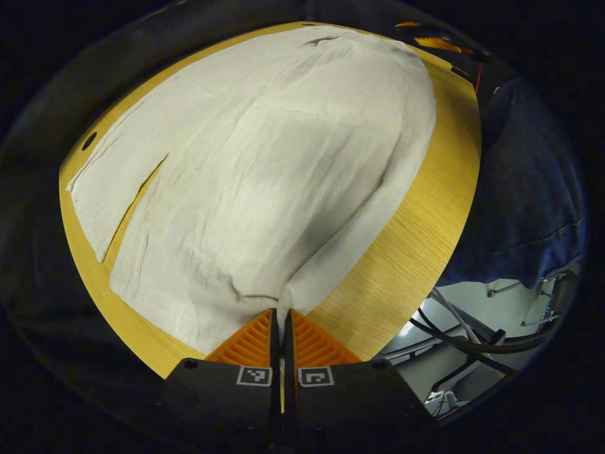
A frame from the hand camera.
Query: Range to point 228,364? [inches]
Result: 2.4 inches
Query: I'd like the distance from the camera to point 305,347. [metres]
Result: 0.091 metres
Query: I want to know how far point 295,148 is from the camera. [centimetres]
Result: 16.3 centimetres
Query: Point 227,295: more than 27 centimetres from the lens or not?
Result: no
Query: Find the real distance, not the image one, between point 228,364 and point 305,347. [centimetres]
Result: 4.4 centimetres
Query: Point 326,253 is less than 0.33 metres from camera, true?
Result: yes
